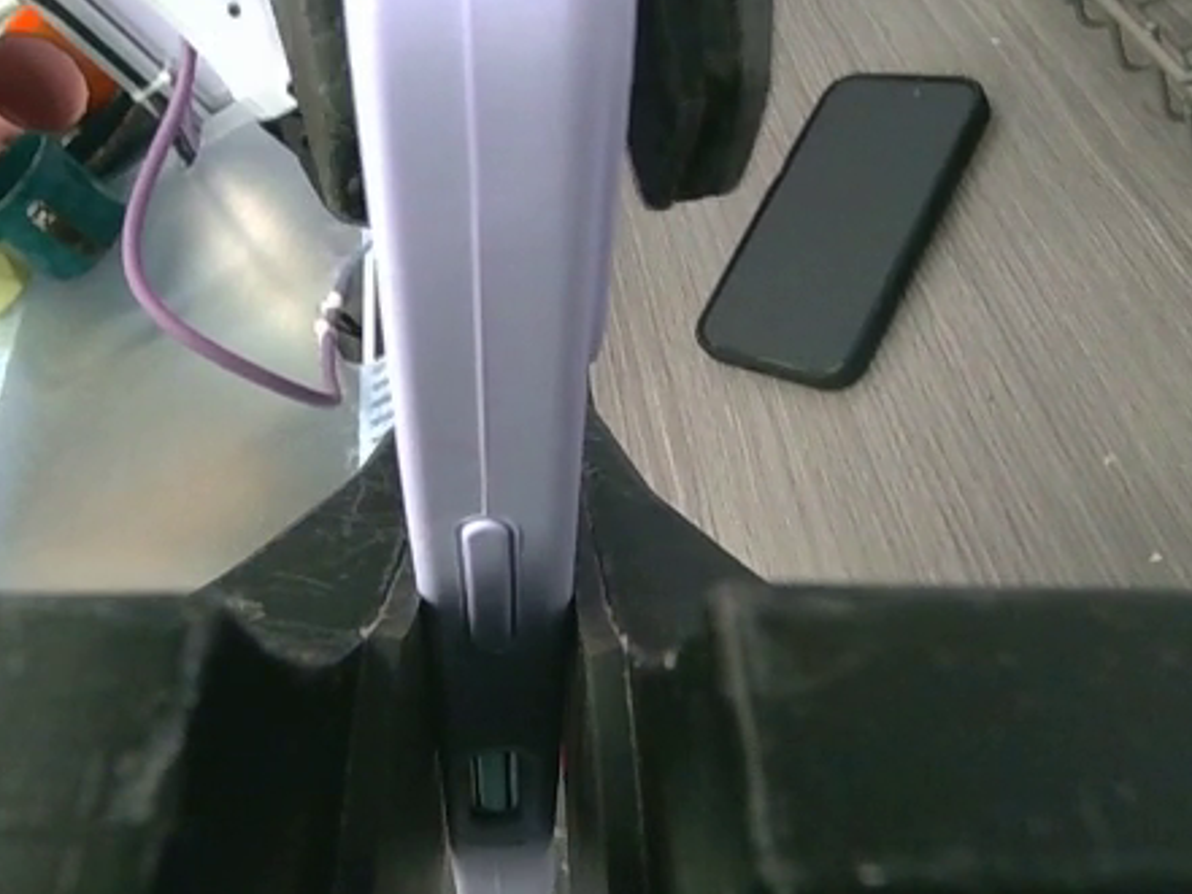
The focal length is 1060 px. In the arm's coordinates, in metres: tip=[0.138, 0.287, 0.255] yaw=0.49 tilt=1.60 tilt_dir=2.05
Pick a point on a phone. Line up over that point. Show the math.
Phone: pixel (823, 268)
Going straight down, the gripper lands at: (935, 836)
Gap right in the image ≈ 0.010 m, ignoring height (the point only appears left of the landing spot because of the viewpoint)
Gap up in the image ≈ 0.206 m
Image right, in the arm's axes = (cos(yaw), sin(yaw)) = (cos(0.49), sin(0.49)) = (0.882, 0.471)
Image up, in the arm's axes = (-sin(yaw), cos(yaw)) = (-0.471, 0.882)
Move = gap right × image right + gap up × image up = 0.010 × (0.882, 0.471) + 0.206 × (-0.471, 0.882) = (-0.088, 0.186) m
Goal = tip + move = (0.138, 0.287) + (-0.088, 0.186) = (0.050, 0.473) m
Distance to move = √((-0.088)² + 0.186²) = 0.206 m
Lined up to begin with (within 0.02 m)? 0.206 ≥ 0.02, so no
